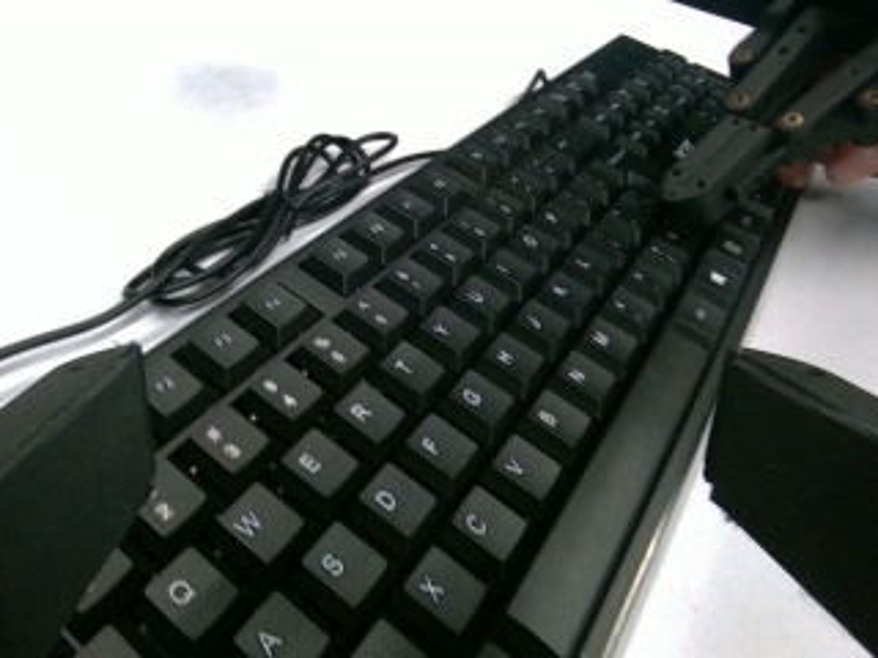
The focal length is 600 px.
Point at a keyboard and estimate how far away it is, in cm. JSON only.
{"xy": [429, 404], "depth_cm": 15.9}
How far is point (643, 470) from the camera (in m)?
0.153
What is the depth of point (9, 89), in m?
0.265
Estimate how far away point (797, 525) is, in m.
0.075
